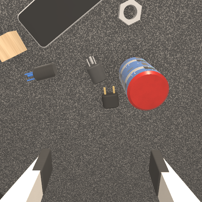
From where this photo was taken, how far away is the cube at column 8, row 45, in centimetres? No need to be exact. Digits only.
36
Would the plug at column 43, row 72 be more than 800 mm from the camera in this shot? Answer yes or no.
no
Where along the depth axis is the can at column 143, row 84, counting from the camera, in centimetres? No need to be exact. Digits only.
31
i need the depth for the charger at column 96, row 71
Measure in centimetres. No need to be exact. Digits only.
39
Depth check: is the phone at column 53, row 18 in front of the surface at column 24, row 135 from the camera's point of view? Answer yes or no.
yes
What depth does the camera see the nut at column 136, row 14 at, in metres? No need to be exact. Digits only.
0.37
